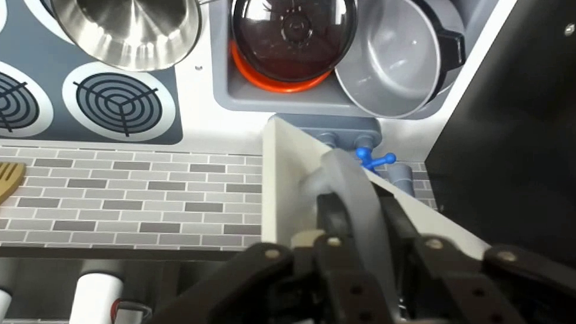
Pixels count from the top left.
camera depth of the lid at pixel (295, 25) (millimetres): 407
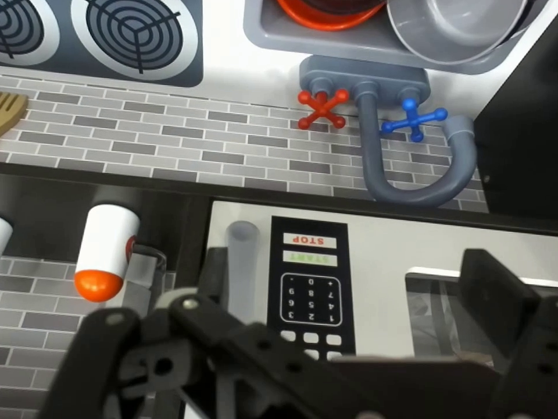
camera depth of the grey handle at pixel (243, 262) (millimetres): 221
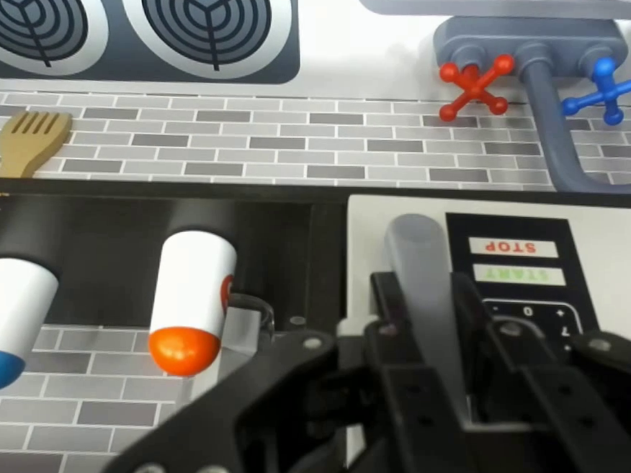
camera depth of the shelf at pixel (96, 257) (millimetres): 248
